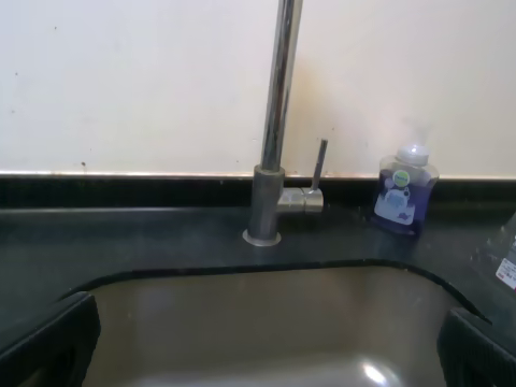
Tell me if the gripper is on the right or left side of the sink basin located at (320, 327) as shown in the photo. -> left
Would the fingertips overshoot the level of the faucet were the gripper moved 42 centimetres forward along its axis? Return a boolean. -> true
To head to the soap bottle, should the sink basin located at (320, 327) move down or up in the image? -> up
If the sink basin located at (320, 327) had to go to where the faucet located at (275, 200) is, what would the move be in the camera's left/right, up/down and forward/back directions? -> left 5.8 centimetres, then up 16.2 centimetres, then back 3.1 centimetres
Toward which side of the frame must the soap bottle be moved to get to the sink basin located at (320, 327)? Say left or right. -> left
